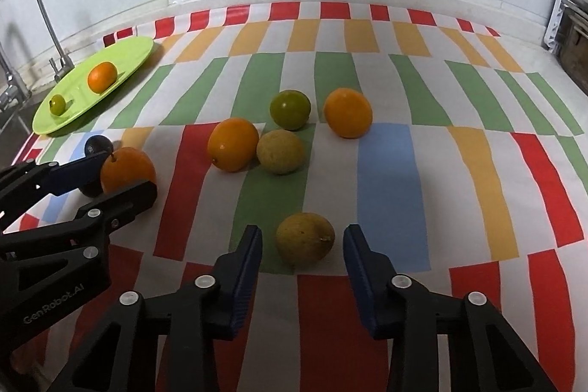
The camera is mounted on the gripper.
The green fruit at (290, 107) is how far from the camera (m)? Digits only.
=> 0.174
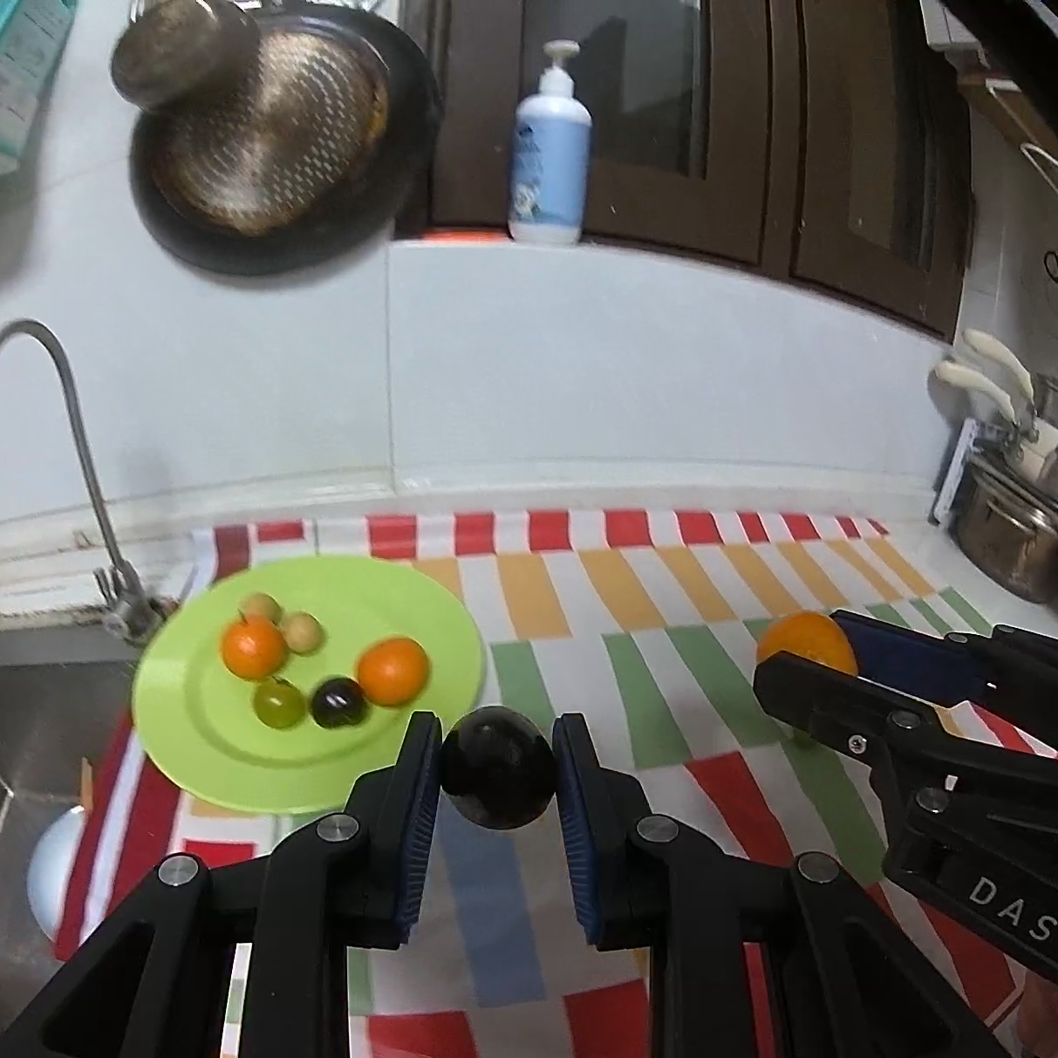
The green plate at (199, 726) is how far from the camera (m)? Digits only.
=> 0.267
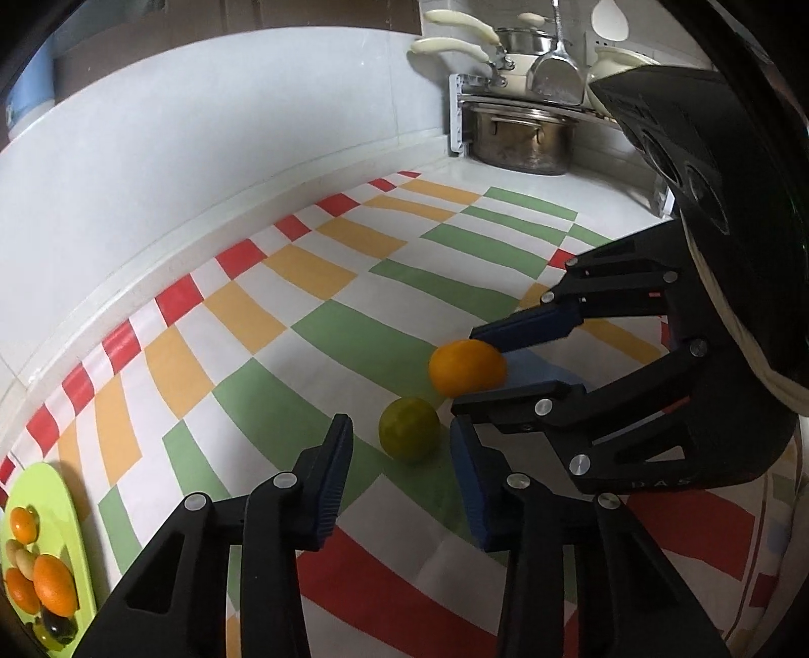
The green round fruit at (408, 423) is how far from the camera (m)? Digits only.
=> 0.124
